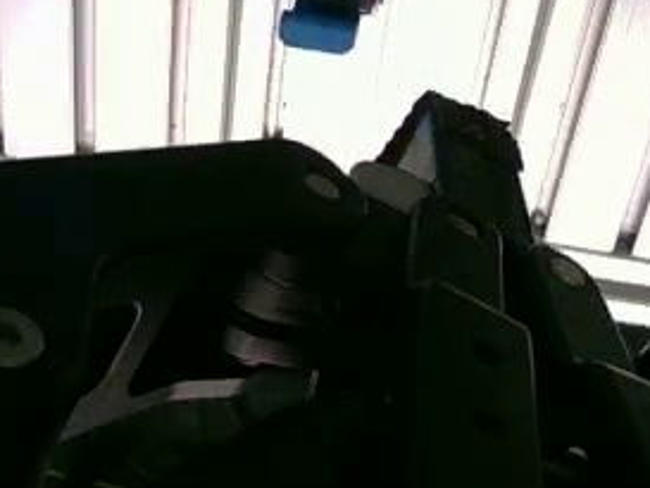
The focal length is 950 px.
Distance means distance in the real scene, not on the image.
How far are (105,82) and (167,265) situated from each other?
0.318 metres

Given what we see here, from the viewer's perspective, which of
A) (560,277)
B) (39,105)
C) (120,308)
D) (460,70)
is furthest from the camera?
(39,105)

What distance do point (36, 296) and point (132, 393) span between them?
0.069 feet

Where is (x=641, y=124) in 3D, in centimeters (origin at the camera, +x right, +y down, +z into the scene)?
(13.1, -4.9, 38.1)

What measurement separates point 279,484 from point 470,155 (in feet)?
0.268

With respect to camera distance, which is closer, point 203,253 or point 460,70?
point 203,253

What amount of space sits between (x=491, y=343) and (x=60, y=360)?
42 mm

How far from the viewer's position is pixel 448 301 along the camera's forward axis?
0.323ft

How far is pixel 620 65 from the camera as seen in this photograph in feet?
1.205

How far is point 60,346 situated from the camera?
7.7cm

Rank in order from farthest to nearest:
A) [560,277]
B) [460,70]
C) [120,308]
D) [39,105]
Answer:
[39,105] > [460,70] > [560,277] > [120,308]

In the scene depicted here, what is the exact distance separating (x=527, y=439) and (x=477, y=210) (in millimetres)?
54

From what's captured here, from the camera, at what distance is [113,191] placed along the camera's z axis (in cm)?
9.6

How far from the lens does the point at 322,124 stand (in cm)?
39.8

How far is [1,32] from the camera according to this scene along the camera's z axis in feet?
1.286

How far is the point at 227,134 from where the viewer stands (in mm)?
406

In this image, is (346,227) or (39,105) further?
(39,105)

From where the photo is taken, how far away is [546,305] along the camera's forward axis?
11.7 centimetres

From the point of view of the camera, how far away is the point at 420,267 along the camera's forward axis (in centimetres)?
10.8

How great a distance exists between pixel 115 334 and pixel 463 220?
0.049 metres

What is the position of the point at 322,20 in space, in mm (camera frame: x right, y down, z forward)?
(0, -48, 201)

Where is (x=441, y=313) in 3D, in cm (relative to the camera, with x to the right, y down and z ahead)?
(1.2, 0.7, 9.6)
